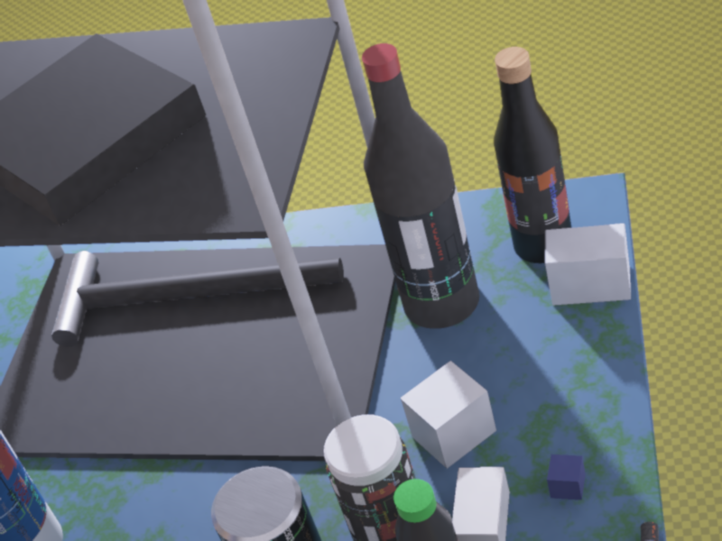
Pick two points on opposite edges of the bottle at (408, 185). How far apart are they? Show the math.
Actual span ≈ 7.3 cm
Edges: (372, 195), (452, 175)
Span in the image = √((452 - 372)² + (195 - 175)²) = 82 px
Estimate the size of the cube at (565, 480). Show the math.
Actual span ≈ 3.5 cm
Edges: (564, 498), (567, 455)
Span in the image = √((567 - 564)² + (498 - 455)²) = 43 px
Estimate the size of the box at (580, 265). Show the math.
Actual span ≈ 7.5 cm
Edges: (546, 268), (628, 261)
Span in the image = √((628 - 546)² + (268 - 261)²) = 82 px
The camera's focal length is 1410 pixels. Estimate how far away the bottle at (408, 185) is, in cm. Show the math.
Depth = focal length · actual span / span in the image = 1410 · 7.3 / 82 = 125.5 cm
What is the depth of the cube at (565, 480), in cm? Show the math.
Depth = focal length · actual span / span in the image = 1410 · 3.5 / 43 = 114.8 cm
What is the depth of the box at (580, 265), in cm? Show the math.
Depth = focal length · actual span / span in the image = 1410 · 7.5 / 82 = 129.0 cm
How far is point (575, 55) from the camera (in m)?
2.588
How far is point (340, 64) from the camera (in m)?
2.722
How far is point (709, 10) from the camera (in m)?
2.597
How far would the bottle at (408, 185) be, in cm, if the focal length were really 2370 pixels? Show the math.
Depth = focal length · actual span / span in the image = 2370 · 7.3 / 82 = 211.0 cm
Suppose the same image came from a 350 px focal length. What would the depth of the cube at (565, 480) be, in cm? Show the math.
Depth = focal length · actual span / span in the image = 350 · 3.5 / 43 = 28.5 cm
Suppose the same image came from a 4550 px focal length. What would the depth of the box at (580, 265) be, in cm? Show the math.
Depth = focal length · actual span / span in the image = 4550 · 7.5 / 82 = 416.2 cm
